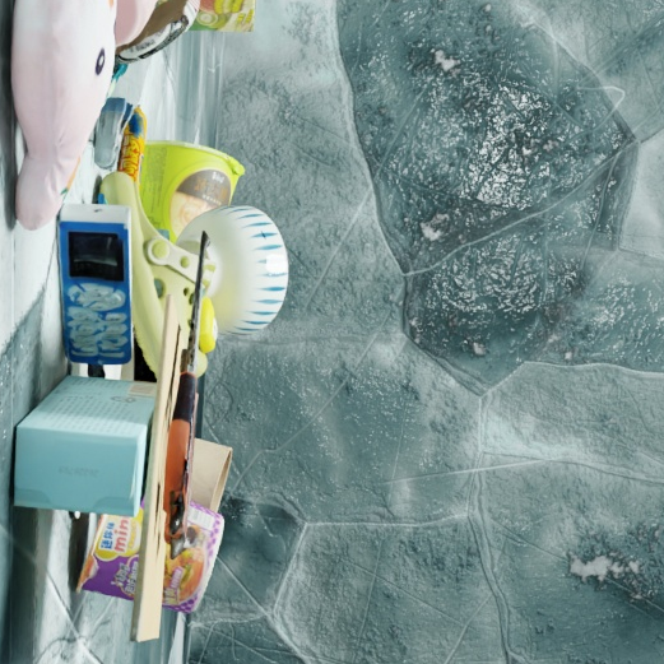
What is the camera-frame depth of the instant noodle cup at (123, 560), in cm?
96.0
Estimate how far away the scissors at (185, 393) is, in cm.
77.0
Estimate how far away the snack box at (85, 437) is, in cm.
75.9
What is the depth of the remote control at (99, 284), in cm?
80.5
